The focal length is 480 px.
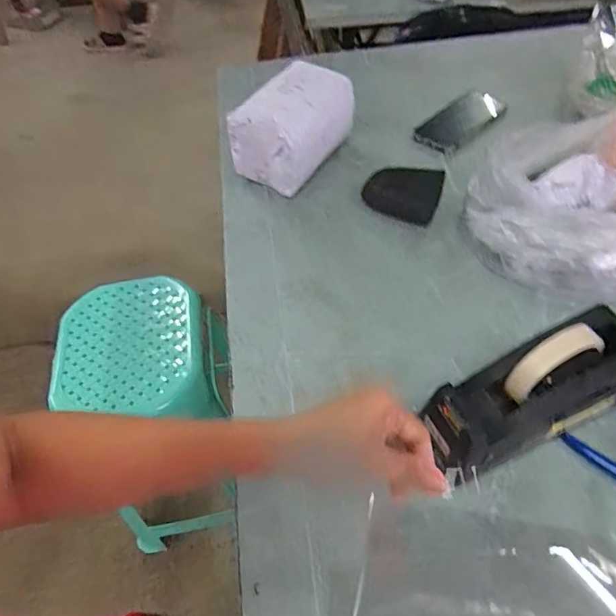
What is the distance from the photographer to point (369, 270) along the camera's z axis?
0.631 metres

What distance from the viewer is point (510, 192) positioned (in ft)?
1.820

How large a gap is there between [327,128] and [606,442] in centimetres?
53.5

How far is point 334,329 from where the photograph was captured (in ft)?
1.878

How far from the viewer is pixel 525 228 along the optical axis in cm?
56.3

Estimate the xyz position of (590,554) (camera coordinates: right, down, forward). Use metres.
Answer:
(0.243, 0.212, 0.393)

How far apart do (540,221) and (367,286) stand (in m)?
0.213

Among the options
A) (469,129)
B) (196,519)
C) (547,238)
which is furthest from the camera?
(196,519)

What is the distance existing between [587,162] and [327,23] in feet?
4.156

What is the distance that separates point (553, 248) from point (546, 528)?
309mm

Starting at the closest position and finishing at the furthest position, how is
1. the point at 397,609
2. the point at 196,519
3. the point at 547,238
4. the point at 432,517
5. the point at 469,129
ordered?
the point at 397,609, the point at 432,517, the point at 547,238, the point at 469,129, the point at 196,519

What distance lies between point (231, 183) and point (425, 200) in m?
0.300

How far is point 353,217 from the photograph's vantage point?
690mm

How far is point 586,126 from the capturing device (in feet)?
2.249

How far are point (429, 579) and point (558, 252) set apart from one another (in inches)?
15.01

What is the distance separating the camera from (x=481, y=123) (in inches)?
33.00

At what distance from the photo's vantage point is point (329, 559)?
409 millimetres

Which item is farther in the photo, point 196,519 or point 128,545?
point 128,545

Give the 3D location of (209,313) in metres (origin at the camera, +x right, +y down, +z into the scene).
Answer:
(-0.207, 0.014, 1.022)

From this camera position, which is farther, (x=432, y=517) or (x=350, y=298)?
(x=350, y=298)

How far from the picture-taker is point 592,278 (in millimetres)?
539

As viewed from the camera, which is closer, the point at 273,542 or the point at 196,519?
the point at 273,542

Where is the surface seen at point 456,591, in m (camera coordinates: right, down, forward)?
(0.125, 0.239, 0.388)
